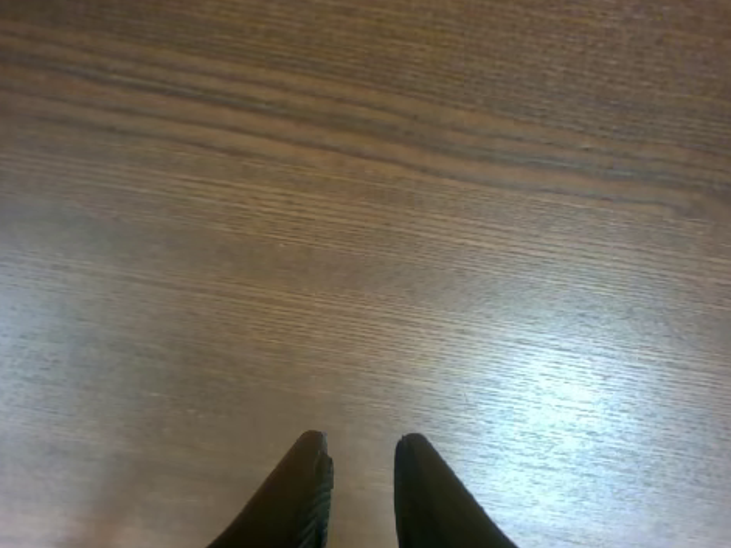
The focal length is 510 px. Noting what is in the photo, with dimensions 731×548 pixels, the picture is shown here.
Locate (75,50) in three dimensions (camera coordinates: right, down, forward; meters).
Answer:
(-0.121, -0.093, 0.207)

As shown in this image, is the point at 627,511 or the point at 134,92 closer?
the point at 134,92

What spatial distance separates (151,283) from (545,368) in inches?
7.77

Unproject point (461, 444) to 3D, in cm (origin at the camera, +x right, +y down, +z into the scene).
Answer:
(5.1, 9.1, 26.8)

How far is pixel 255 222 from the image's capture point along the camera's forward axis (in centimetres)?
22.9

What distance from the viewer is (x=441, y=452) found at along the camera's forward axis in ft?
0.886

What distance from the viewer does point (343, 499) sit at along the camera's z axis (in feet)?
0.930

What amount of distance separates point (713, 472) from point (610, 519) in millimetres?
59

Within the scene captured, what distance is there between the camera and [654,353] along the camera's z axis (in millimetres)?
245

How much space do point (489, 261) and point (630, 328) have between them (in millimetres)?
77

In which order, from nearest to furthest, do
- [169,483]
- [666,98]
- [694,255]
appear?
[666,98] → [694,255] → [169,483]

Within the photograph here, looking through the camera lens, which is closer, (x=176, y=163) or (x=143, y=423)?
(x=176, y=163)

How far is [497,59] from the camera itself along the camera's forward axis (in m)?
0.202

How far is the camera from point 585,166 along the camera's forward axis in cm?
21.5

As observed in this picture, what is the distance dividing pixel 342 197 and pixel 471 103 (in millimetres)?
67

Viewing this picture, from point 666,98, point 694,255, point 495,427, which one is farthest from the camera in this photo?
point 495,427

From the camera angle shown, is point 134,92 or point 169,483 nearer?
point 134,92

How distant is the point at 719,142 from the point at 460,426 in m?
0.175

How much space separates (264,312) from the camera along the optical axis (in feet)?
0.803

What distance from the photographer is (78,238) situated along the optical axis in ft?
0.771

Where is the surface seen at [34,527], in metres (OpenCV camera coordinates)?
(-0.200, 0.153, 0.300)

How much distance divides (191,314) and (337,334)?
0.072 meters

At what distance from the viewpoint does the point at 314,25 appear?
20.0 cm
